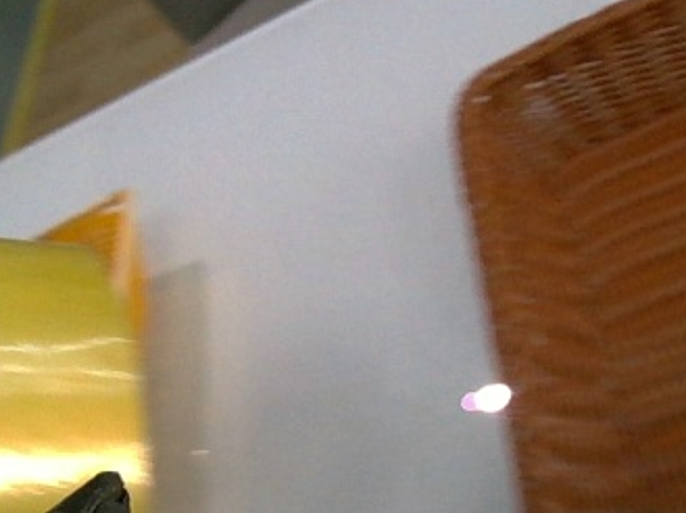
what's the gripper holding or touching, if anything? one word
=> Unclear
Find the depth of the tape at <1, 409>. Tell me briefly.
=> 17.9 cm.
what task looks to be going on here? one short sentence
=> Possibly moving items between containers on a white table, but it's hard to tell from this frame.
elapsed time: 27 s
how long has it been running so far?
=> 27 seconds
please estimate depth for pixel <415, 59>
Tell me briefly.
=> 63.6 cm.
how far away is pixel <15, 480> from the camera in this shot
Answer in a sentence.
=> That's 17.4 cm.
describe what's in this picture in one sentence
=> A blurry close-up of a white surface with an empty-looking brown woven basket on the right and a shiny yellow object in front of an orange-yellow item on the left.
